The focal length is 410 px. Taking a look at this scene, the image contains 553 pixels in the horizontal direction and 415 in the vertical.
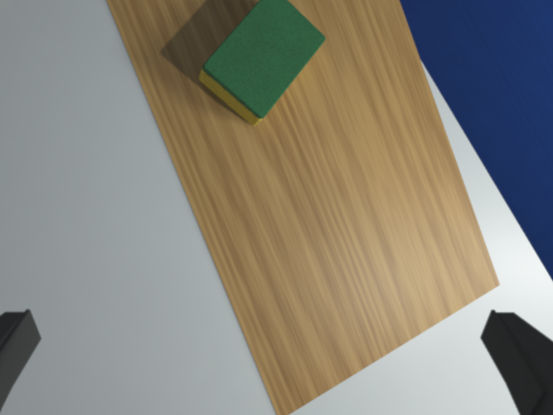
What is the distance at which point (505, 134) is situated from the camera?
2.730 ft

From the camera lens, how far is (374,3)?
41.1cm

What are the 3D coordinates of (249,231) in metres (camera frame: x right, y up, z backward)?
(-0.024, -0.021, -0.359)

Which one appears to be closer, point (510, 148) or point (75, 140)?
point (75, 140)

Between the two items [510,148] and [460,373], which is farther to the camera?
[510,148]

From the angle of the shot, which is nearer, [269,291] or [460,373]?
[269,291]

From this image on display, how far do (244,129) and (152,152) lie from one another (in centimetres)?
8.1

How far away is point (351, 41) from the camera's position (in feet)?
1.314

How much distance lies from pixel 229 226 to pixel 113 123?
125 millimetres

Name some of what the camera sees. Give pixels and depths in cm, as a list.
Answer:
- sponge (261, 56): 33.8 cm

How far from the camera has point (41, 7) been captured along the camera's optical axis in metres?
0.318

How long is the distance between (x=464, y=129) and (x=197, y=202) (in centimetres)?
76.4

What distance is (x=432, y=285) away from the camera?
41.6cm

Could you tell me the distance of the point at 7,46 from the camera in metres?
0.309

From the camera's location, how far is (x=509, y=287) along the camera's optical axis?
1.473 feet

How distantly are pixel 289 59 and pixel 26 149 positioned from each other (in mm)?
218

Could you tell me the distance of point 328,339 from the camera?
0.378 m

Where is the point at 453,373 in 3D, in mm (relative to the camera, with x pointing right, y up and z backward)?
(183, -171, -421)
